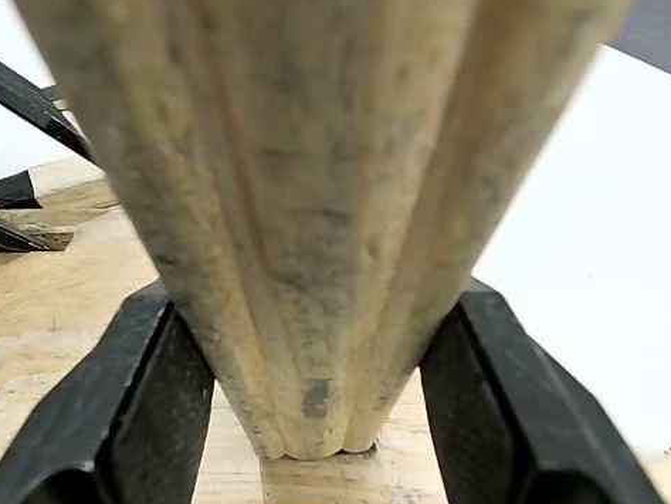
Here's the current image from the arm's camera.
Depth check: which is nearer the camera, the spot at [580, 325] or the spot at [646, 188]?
The spot at [580, 325] sits closer.
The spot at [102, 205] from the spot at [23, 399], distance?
12 centimetres
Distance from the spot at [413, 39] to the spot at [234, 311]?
I get 4 centimetres.
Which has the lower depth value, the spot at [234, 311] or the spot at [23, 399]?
The spot at [234, 311] is closest.
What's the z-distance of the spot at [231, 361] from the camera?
Depth: 7 centimetres.
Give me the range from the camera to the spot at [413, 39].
The depth is 4 centimetres.
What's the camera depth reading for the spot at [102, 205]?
Looks like 23 centimetres.
